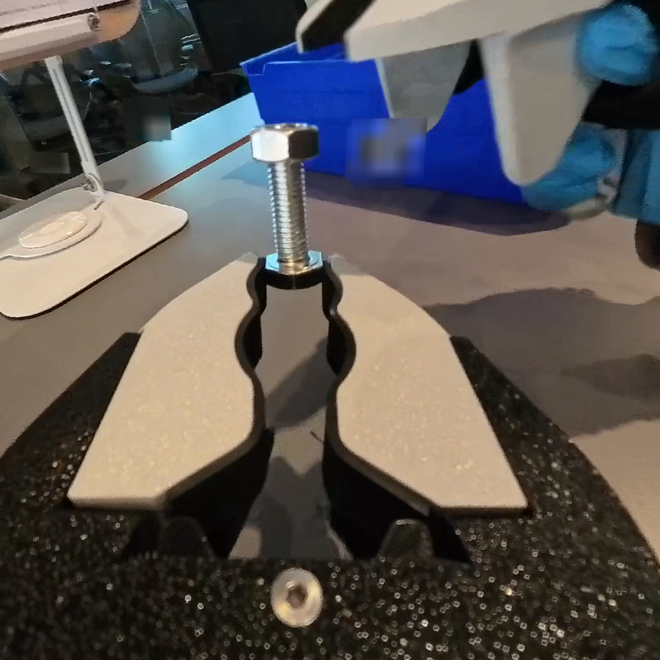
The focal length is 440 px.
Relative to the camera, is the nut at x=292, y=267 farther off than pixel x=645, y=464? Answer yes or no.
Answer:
No
